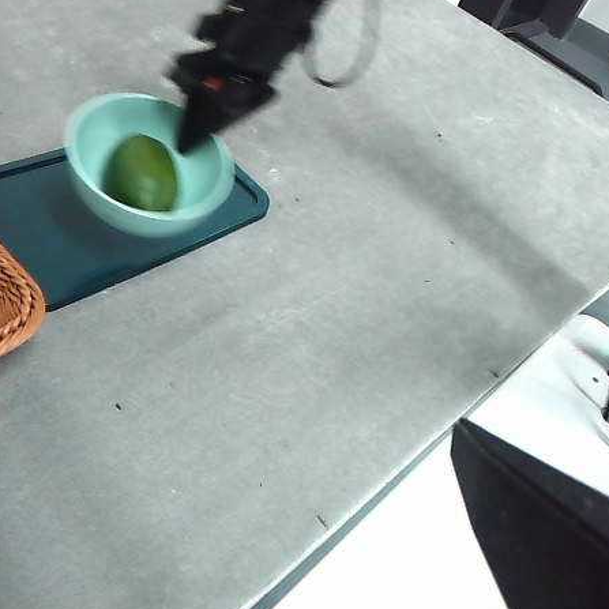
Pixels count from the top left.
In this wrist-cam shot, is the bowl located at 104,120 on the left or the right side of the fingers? left
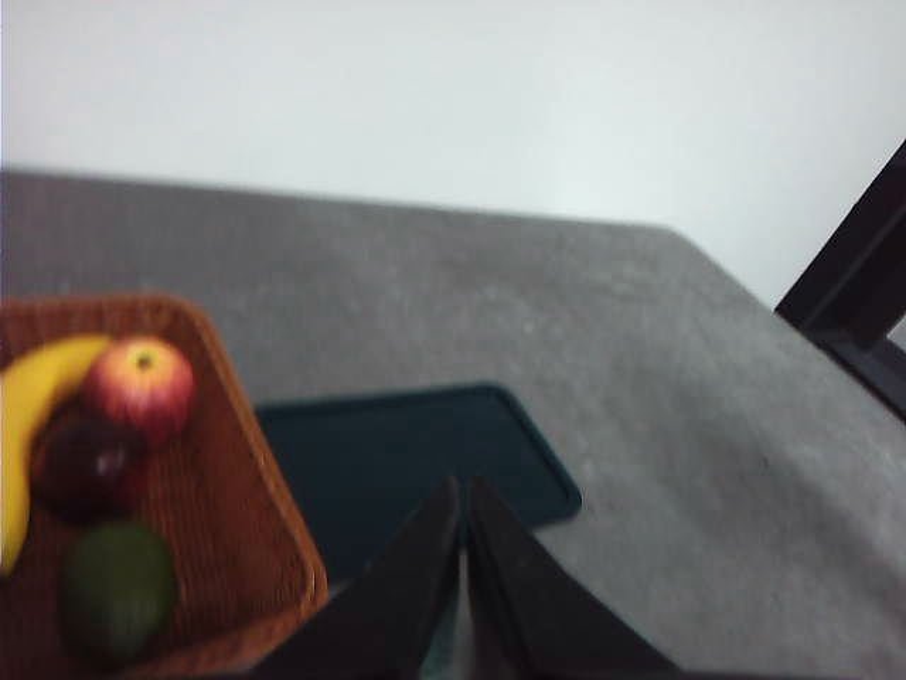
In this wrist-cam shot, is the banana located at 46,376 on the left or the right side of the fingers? left
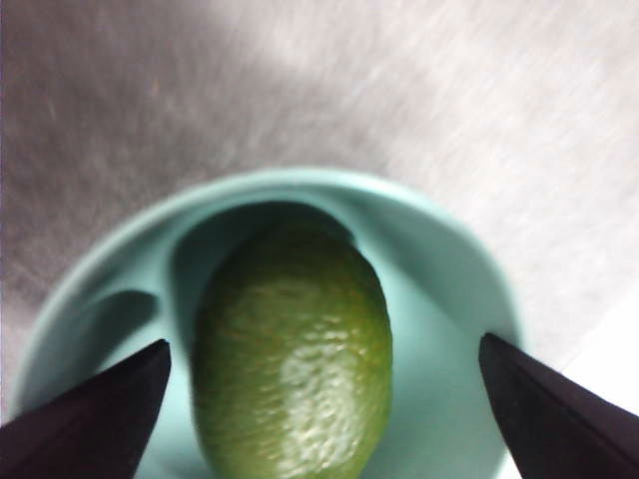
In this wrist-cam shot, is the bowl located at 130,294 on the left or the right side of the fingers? left
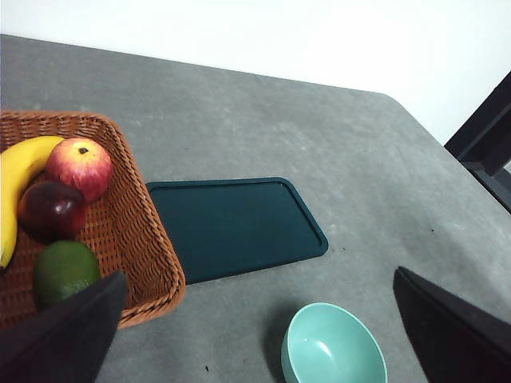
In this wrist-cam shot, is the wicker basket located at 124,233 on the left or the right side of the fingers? left
